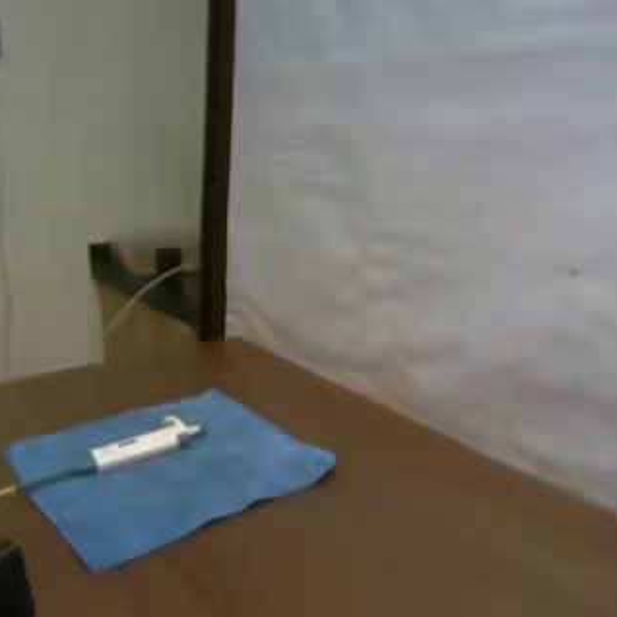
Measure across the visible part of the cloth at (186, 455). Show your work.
True size: about 30.5 cm
Edges: (44, 513), (269, 423)
Apparent size = sqrt((269 - 44)^2 + (513 - 423)^2) = 242 px
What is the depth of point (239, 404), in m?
0.938
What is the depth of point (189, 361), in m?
1.112
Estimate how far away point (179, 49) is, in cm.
198.4
